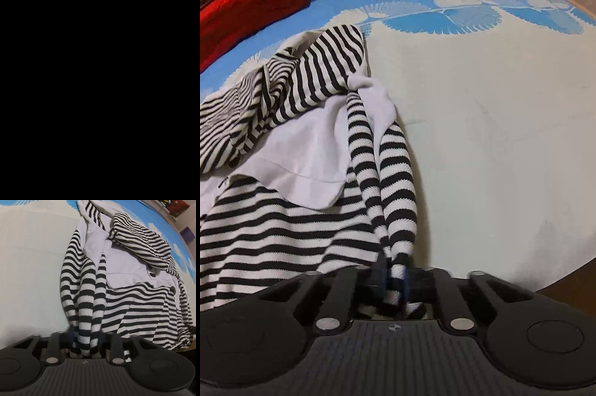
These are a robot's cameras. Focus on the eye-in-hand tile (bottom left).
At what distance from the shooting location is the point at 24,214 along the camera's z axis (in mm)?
200

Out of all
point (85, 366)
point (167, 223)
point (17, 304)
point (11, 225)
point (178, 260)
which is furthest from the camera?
point (167, 223)

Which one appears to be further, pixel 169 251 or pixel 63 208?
pixel 169 251

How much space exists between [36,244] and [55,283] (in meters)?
0.102

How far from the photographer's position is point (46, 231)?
0.685 ft

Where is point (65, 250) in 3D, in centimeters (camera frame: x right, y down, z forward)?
(-6.5, -10.1, 21.4)

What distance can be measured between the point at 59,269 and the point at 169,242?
79.2 centimetres

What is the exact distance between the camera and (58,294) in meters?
0.182

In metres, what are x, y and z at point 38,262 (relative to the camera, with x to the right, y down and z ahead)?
(-0.109, -0.067, 0.182)

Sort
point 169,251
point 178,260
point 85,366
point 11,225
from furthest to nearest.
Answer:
point 178,260, point 169,251, point 11,225, point 85,366

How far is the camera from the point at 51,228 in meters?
0.217

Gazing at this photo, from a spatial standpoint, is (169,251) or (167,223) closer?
(169,251)

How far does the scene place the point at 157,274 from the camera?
300 mm

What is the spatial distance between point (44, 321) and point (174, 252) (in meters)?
0.815

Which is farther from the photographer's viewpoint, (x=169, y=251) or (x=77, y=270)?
(x=169, y=251)

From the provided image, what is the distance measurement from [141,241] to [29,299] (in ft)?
1.019

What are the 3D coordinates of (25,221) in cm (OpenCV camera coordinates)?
(-18.1, -20.2, 19.4)

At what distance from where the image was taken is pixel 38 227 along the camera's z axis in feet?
0.669

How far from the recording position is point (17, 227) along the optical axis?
181mm

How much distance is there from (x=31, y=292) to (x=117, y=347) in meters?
0.159

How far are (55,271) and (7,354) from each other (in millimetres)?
169

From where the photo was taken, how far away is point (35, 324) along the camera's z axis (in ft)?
0.494

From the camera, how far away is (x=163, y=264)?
0.856 ft
